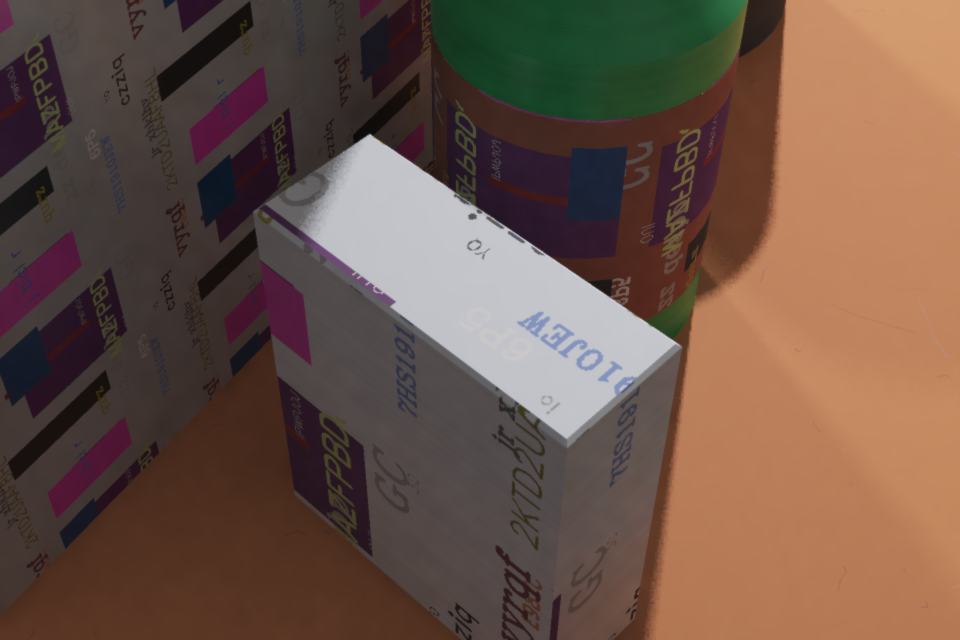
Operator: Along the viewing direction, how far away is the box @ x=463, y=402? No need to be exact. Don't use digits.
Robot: Twenty-three centimetres
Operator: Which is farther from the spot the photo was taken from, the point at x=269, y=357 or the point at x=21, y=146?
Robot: The point at x=269, y=357
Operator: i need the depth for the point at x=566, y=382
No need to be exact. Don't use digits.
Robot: Twenty-two centimetres
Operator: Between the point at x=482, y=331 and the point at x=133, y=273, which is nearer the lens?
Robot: The point at x=482, y=331
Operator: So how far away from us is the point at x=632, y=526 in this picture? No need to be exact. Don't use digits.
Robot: Twenty-six centimetres
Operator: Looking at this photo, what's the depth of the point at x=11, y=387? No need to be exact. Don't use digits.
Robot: Twenty-six centimetres
